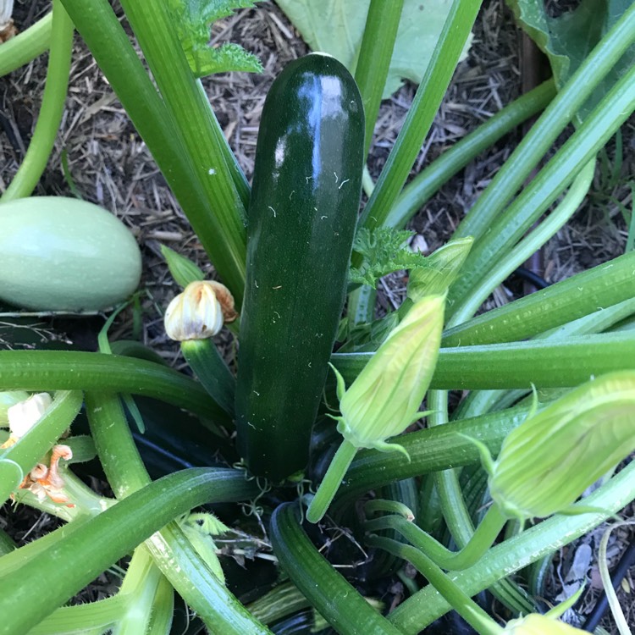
Set the gripper width for the dark green zucchini: how wide is it, in cm? No need to be exact. Just the number. -> 6
open gripper how much for the wilted white flower @ (199,311), in cm? No need to be exact. Just the number. -> 4
depth from camera for the flower at fruit tip @ (393,380)
I need it in cm. No need to be exact. Just the number. -> 45
Tell me the distance between the flower at fruit tip @ (393,380) and the dark green zucchini @ (296,256). I need it in cm. No need to be exact. Just the number. -> 13
